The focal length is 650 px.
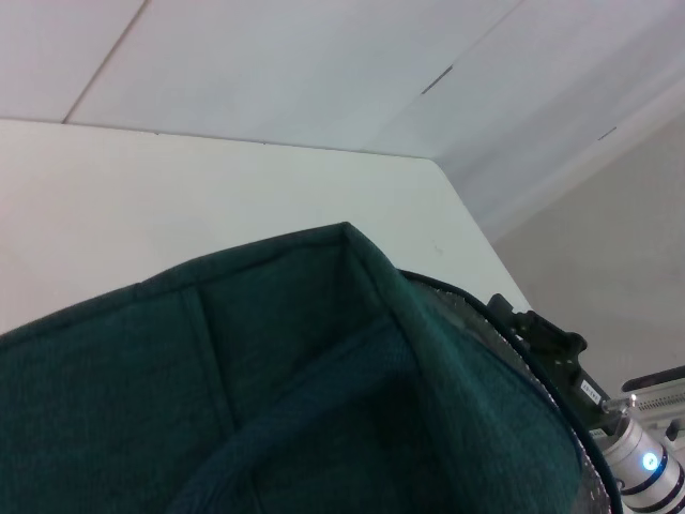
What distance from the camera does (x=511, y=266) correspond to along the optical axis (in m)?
1.60

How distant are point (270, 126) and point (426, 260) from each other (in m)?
0.25

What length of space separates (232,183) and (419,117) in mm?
280

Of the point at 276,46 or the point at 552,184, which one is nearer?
the point at 276,46

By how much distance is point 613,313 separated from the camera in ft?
4.87

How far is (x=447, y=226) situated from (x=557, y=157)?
1.572ft

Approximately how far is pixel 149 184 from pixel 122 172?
22mm

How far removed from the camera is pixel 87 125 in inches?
19.15

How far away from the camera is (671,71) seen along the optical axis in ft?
3.50

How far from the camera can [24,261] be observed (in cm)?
39.1

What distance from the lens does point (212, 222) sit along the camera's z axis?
528 mm

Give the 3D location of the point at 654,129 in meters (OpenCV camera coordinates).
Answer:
(0.664, -0.273, 1.374)

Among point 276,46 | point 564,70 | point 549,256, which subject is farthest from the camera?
point 549,256

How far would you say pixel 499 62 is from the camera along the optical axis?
726 millimetres

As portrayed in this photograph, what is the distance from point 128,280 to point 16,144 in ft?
0.38

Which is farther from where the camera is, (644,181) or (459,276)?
(644,181)

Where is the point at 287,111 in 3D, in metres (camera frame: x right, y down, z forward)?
(-0.045, -0.137, 0.606)

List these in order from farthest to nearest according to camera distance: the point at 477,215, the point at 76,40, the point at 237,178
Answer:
the point at 477,215 → the point at 237,178 → the point at 76,40

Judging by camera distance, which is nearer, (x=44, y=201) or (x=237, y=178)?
(x=44, y=201)

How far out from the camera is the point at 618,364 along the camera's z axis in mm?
1493

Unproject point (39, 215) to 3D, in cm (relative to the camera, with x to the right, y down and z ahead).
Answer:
(-18.8, -2.8, 41.6)

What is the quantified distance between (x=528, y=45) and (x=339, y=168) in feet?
0.81

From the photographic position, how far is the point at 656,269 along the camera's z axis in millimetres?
1427
